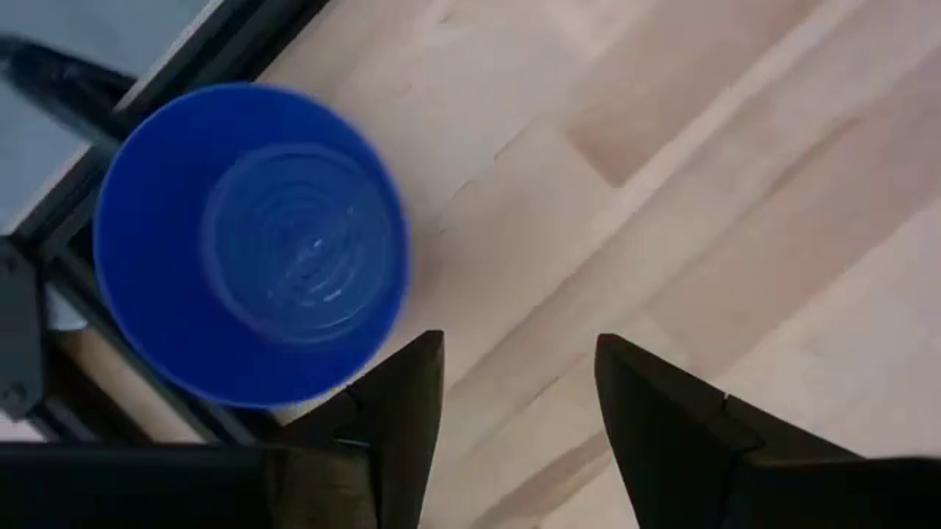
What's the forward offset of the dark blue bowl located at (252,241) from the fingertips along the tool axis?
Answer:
That'd be 10.5 centimetres.
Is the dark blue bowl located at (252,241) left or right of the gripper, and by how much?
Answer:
Looks like 10.9 centimetres left.
